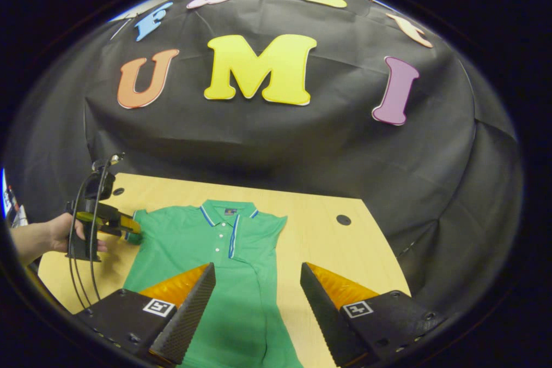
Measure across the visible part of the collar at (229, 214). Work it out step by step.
True size ≈ 16.1 cm
Opposite edges: (201, 212), (254, 216)
Size in the image = √((254 - 201)² + (216 - 212)²) = 53 px
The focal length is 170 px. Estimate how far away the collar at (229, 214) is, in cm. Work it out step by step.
Distance = focal length · true size / size in the image = 170 · 16.1 / 53 = 51.6 cm
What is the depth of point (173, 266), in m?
0.318
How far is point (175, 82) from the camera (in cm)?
44.0
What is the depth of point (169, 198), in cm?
54.4
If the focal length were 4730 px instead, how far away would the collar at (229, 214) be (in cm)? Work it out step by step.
Distance = focal length · true size / size in the image = 4730 · 16.1 / 53 = 1436.8 cm
